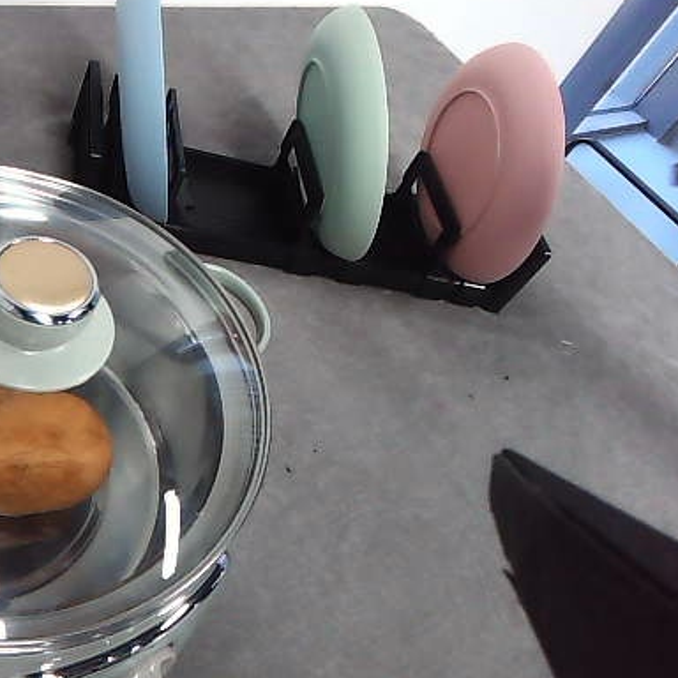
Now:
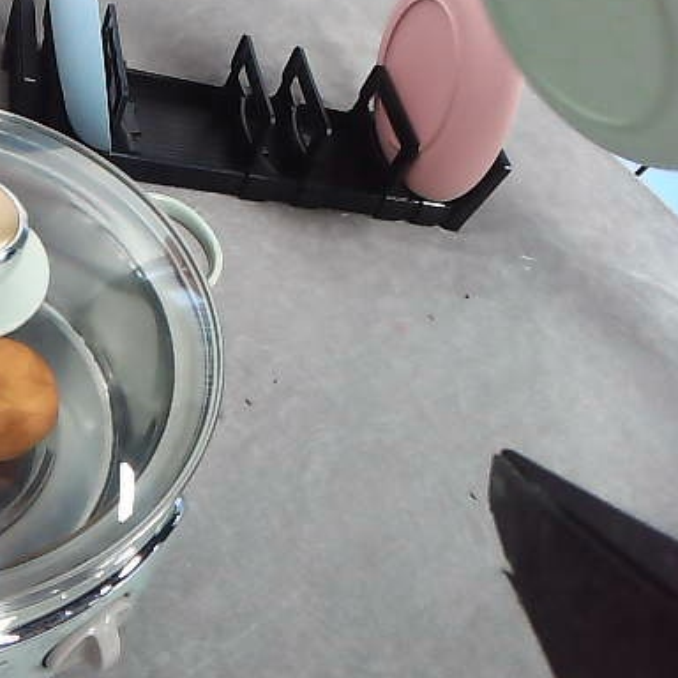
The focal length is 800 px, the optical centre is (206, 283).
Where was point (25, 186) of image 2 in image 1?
[96, 253]
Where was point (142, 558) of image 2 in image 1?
[184, 612]
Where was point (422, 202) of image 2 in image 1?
[463, 283]
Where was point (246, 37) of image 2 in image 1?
[296, 122]
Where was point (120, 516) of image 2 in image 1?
[164, 571]
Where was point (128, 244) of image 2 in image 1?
[183, 310]
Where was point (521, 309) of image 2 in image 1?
[561, 393]
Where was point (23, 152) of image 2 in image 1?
[93, 223]
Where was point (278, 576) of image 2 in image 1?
[313, 645]
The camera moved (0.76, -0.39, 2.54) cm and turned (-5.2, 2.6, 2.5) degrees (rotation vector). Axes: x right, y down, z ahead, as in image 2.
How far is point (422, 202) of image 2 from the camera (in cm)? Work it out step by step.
In image 1: (463, 283)
Lens distortion: small
With the camera's turn undone = (463, 283) rotated by (5.2, -2.6, -2.5) degrees = (423, 200)
Shift in y = 200 - 202 = -2 px, too small to triangulate
Depth ≈ 68.4 cm
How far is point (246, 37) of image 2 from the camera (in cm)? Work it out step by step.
In image 1: (296, 122)
Lens distortion: small
With the camera's turn undone = (296, 122) rotated by (5.2, -2.6, -2.5) degrees = (252, 43)
Shift in x = 252 - 246 = 6 px, too small to triangulate
Depth ≈ 66.0 cm
